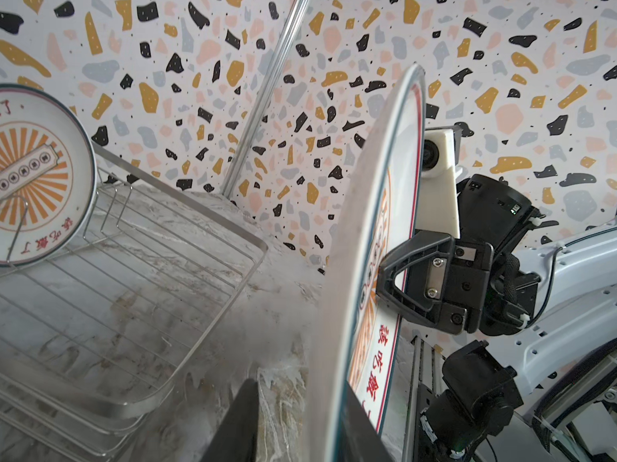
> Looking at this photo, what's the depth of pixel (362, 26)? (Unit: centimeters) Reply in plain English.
The z-distance from the camera to pixel (362, 26) is 77.6 centimeters.
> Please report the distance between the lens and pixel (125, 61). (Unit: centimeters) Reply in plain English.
Seen from the camera, pixel (125, 61) lies at a depth of 52.1 centimeters.
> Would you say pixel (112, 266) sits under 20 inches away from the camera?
yes
